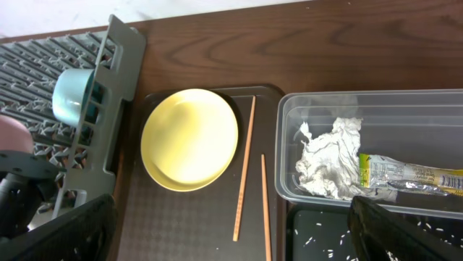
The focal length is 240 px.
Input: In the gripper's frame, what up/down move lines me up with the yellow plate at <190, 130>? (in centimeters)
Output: Down by 11.1 cm.
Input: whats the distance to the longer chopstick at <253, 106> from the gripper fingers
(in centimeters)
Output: About 33.1 cm.
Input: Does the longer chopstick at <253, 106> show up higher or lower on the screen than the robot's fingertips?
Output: Higher.
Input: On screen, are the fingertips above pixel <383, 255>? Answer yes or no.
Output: Yes.
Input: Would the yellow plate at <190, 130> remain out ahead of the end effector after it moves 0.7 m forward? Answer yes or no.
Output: No.
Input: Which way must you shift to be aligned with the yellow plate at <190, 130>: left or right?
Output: Left.
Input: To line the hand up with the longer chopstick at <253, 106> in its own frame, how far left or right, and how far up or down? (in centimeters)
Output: Right by 4.0 cm, down by 6.4 cm.
